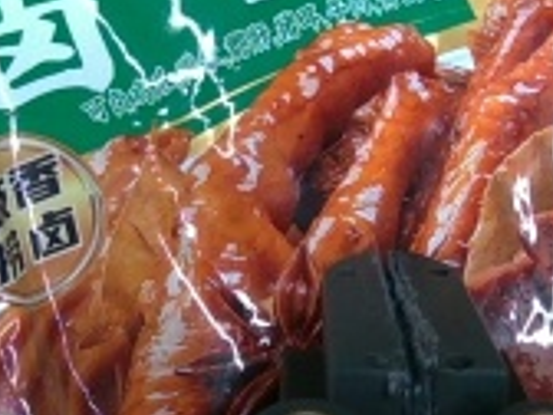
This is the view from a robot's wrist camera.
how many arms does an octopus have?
an octopus has eight arms.

Are the camera and the spot at (x=146, y=149) less than 2.3 in apart? Write 1 for yes and 0 for no.
0

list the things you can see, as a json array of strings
["shiny plastic packet with a picture of glossy reddish-brown meat and chinese writing", "black gripper jaw"]

What's the range from the camera to the pouch at (x=548, y=202)? Use a full sentence.
The distance between the lens and the pouch at (x=548, y=202) is 4.2 in.

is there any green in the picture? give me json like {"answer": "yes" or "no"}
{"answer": "yes"}

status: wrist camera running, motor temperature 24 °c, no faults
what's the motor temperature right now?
the motor temperature is 24 °c.

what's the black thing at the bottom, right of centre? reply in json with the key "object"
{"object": "gripper jaw"}

